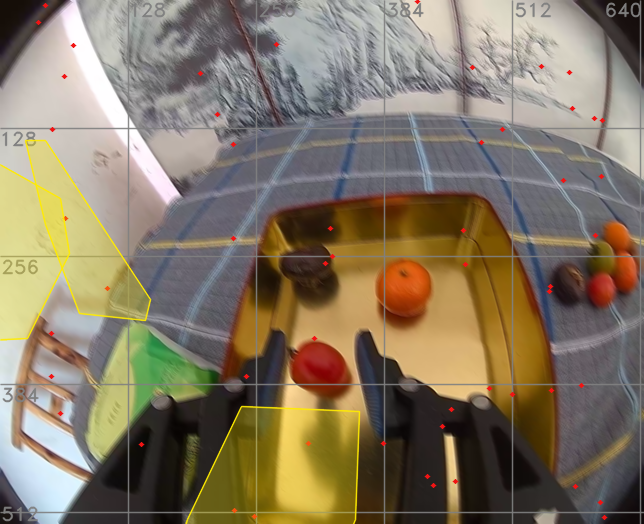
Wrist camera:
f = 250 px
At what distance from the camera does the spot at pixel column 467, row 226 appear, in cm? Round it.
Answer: The camera is 18 centimeters from the spot at pixel column 467, row 226.
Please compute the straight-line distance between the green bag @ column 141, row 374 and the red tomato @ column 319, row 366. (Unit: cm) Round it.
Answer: That's roughly 12 centimeters.
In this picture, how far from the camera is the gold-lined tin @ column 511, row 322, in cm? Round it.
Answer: Looks like 13 centimeters.
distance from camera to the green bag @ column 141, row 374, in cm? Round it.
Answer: The camera is 12 centimeters from the green bag @ column 141, row 374.
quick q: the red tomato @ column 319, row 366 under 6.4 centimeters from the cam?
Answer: No.
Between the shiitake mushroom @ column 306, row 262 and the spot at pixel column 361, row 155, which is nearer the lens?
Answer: The shiitake mushroom @ column 306, row 262 is in front.
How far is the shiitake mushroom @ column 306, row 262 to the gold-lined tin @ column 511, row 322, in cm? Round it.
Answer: The distance is about 15 centimeters.
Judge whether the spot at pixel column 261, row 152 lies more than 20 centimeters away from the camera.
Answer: Yes.
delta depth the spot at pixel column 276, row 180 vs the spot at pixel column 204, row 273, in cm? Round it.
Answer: Depth difference is 8 centimeters.
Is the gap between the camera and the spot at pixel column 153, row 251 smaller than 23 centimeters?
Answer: No.
